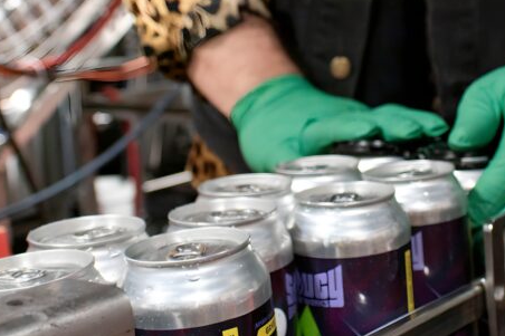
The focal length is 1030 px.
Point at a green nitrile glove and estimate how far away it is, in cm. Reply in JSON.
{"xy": [315, 121], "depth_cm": 68.6}
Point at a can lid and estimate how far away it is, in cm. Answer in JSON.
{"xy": [22, 271], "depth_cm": 42.9}
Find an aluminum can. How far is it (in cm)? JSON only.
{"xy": [353, 304], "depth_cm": 47.6}
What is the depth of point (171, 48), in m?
0.789
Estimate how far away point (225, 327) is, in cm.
41.0
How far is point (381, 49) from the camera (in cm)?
83.7
